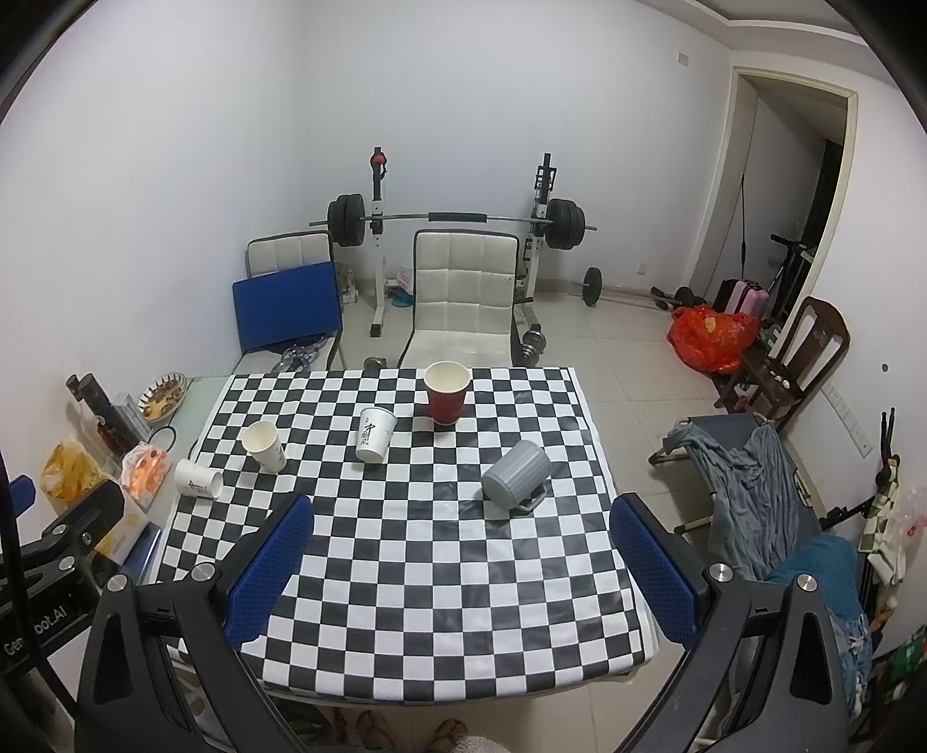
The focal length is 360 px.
If the camera image were flipped horizontally, on which side of the white paper cup located at (198, 481) would the grey ribbed mug appear, left or right?
Left
If this image were rotated 180 degrees, on which side of the white paper cup located at (198, 481) would the grey ribbed mug be, left or right?
Left
